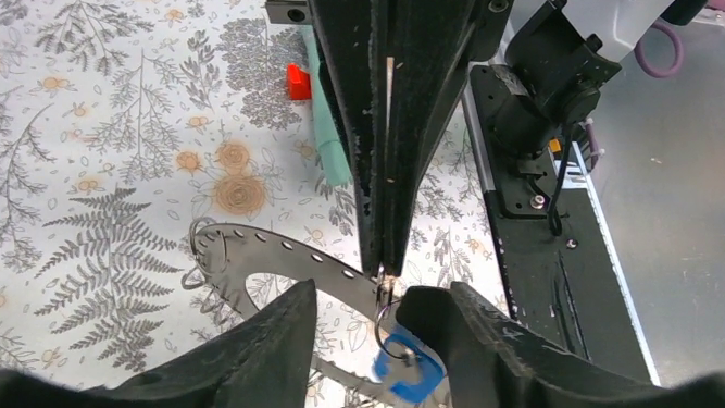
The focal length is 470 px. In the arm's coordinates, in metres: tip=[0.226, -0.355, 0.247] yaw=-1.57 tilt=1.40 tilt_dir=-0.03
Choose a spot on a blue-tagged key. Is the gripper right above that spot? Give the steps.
Blue-tagged key: pixel (411, 374)
Spot straight below the gripper: (379, 292)
Offset right in the image ≈ 0.014 m
Offset up in the image ≈ -0.022 m
Image right, in the arm's axes = (cos(yaw), sin(yaw)) = (cos(-1.57), sin(-1.57)) = (0.001, -1.000)
Image up, in the arm's axes = (-sin(yaw), cos(yaw)) = (1.000, 0.001)
Move = offset right * image right + offset up * image up = 0.014 * (0.001, -1.000) + (-0.022) * (1.000, 0.001) = (-0.022, -0.014) m
Target = tip + move = (0.226, -0.355) + (-0.022, -0.014) = (0.204, -0.369) m
Length of the move = sqrt((-0.022)^2 + (-0.014)^2) = 0.026 m
Lined up (within 0.02 m)? 0.026 >= 0.02, so no
